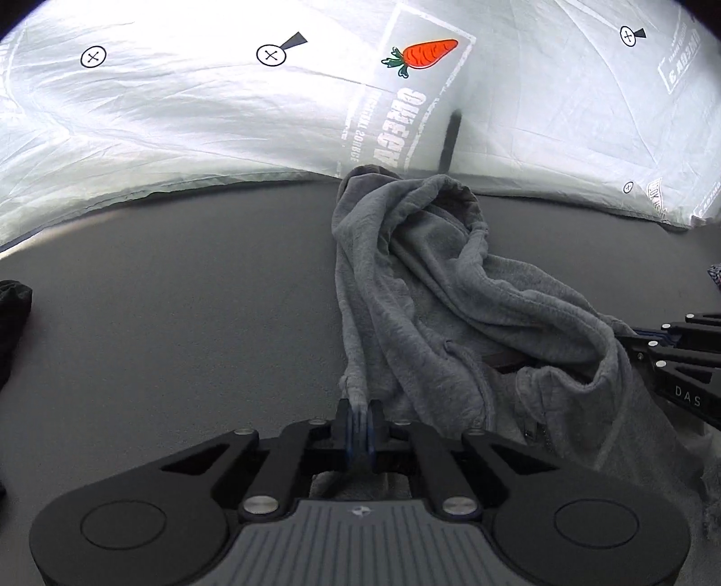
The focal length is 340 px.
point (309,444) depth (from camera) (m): 0.095
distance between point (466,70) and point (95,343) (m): 0.387
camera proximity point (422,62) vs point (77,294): point (77,294)
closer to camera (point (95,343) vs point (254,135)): point (95,343)
